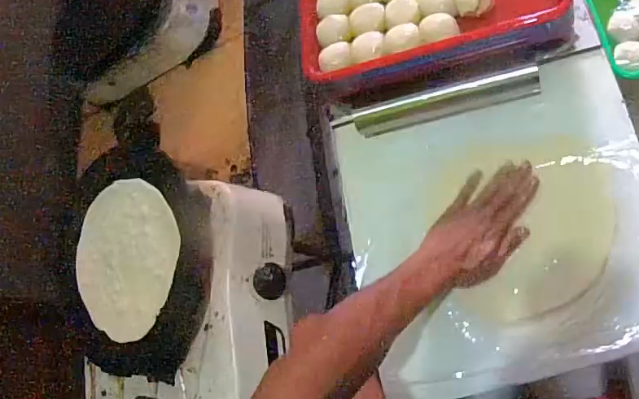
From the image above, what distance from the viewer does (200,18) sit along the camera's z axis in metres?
0.884

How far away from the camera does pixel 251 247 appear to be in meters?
0.672

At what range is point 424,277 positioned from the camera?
517 millimetres

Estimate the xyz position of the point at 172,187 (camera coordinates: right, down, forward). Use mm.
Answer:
(-221, -14, 726)

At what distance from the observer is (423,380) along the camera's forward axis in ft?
1.949

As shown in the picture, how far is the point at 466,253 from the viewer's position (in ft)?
1.837

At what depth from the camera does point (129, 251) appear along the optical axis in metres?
0.687

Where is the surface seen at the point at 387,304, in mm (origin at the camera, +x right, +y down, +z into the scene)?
(61, 98, 461)

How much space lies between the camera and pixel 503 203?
1.896 feet

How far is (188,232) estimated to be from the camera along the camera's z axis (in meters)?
0.672

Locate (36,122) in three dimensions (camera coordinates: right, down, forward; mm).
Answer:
(-518, -116, 785)

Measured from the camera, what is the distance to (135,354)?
68.8 centimetres
